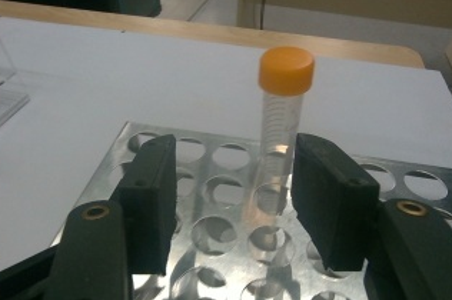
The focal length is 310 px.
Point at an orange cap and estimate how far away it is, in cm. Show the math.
Position in the image: (285, 62)
Edges: (259, 71), (312, 71)
Apparent size = 312 − 259 = 53 px
Actual size ≈ 2.0 cm
Distance from the camera = focal length × actual size ÷ apparent size = 310 × 2.0 ÷ 53 = 11.7 cm
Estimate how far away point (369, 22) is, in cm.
212.4
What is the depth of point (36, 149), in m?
0.266
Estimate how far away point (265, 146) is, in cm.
14.1
